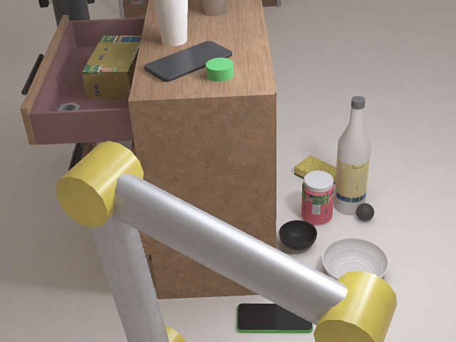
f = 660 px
Operator: Is it the point at (x=171, y=66) or the ball at (x=365, y=211) that's farther from the camera?
Robot: The ball at (x=365, y=211)
Operator: Is it the jar at (x=317, y=197) or the phone at (x=186, y=60) that's farther from the camera?
Robot: The jar
Operator: Is it the point at (x=312, y=256) or the point at (x=383, y=305) that's farther from the camera?
Robot: The point at (x=312, y=256)
